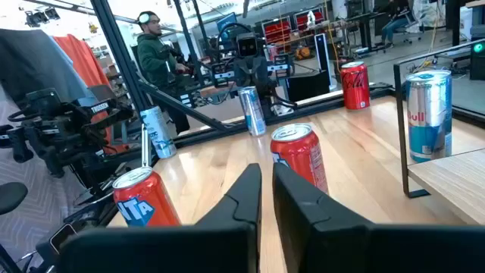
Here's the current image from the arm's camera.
(1) After turning this image a quarter turn counterclockwise, is the tall blue-and-silver aluminium can at pixel column 428, row 94 below or above the red can at pixel column 142, row 198?
Solution: above
(2) To put the tall blue-and-silver aluminium can at pixel column 428, row 94 at the image centre by turning the camera, should the camera turn right or left?
Solution: right
